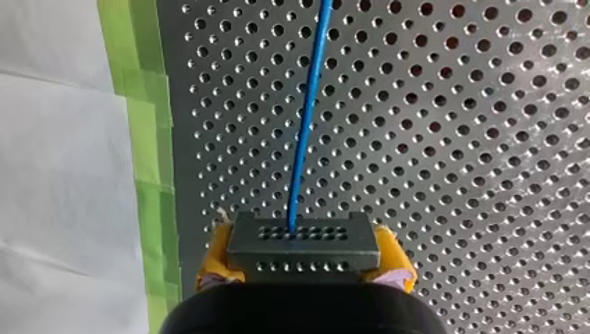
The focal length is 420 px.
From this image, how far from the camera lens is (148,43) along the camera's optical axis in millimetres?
331

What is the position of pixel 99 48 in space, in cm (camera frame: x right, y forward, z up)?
(-16.1, 34.3, 10.6)

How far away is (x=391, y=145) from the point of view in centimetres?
32.6

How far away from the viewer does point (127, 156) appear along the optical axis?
15.45 inches

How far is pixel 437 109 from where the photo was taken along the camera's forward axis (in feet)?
0.999

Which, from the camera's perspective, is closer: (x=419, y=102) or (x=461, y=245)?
(x=419, y=102)

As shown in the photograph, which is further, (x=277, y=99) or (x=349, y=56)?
(x=277, y=99)

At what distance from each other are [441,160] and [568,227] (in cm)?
11.3

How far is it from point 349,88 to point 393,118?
4.0 centimetres

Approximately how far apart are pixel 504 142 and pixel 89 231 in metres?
0.417

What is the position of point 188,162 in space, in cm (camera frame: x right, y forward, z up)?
(-9.7, 37.7, 1.5)

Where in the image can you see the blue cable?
[306,125]

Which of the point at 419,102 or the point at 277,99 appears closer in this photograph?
the point at 419,102

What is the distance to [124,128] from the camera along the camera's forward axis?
0.377 meters

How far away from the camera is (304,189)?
36.4 centimetres

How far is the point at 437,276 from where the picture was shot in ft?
1.233

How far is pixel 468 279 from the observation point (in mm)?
370

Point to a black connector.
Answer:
(304, 247)

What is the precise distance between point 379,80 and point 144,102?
197 millimetres
